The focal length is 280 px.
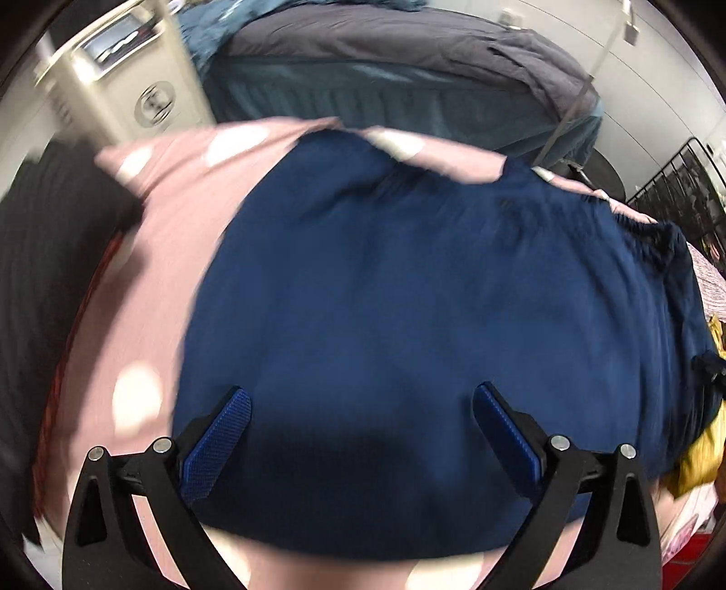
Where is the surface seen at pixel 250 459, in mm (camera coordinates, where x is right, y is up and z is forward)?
(-52, -71, 107)

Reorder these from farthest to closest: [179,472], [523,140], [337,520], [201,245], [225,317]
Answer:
[523,140] > [201,245] > [225,317] > [337,520] > [179,472]

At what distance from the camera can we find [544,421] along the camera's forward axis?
120mm

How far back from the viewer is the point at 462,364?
0.135 m

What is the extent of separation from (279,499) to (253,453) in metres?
0.024

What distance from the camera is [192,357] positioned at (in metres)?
0.130

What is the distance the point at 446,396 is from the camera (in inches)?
4.95

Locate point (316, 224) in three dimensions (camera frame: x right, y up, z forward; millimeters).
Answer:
(-30, 52, 176)

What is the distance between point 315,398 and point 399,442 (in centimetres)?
4.4

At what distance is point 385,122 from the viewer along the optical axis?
71.8 cm

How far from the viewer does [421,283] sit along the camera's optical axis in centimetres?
15.7

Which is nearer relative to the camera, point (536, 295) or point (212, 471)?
point (212, 471)

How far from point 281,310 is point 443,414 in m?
0.098

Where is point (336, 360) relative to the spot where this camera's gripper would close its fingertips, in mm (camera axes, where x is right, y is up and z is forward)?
(-12, 8, 2)

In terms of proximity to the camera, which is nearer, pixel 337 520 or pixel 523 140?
pixel 337 520

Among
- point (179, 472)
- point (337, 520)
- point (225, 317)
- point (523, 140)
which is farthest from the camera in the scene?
point (523, 140)

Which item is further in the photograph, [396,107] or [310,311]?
[396,107]

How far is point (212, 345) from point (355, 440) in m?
0.088

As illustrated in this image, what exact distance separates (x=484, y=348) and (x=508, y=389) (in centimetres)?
2.7

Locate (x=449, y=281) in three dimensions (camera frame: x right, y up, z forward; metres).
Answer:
(0.051, 0.013, 0.159)

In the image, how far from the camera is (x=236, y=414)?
0.329 feet

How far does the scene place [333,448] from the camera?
11.1 cm

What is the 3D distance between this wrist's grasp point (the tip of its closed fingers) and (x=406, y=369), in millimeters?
22

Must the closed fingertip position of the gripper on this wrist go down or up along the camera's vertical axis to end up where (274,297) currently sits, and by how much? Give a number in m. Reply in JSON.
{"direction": "up", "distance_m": 0.039}

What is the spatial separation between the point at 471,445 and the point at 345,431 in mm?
60

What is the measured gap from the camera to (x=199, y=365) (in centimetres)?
12.7

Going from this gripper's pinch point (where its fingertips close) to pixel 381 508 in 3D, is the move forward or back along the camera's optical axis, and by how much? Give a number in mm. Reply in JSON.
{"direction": "back", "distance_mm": 33}
